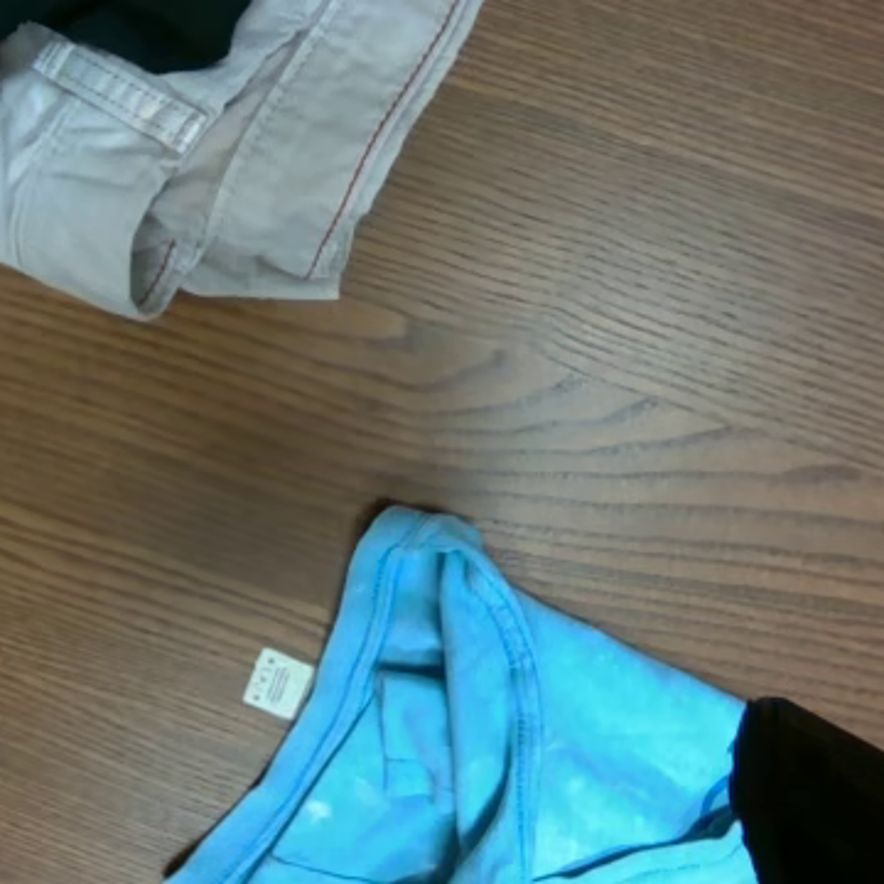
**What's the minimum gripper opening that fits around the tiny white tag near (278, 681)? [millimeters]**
25 millimeters

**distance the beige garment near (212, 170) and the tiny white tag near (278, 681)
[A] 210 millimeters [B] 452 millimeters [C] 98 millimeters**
[A]

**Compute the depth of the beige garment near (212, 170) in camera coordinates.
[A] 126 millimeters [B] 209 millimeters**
[B]

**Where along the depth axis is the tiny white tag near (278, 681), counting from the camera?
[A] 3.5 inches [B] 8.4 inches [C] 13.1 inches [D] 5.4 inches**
[C]

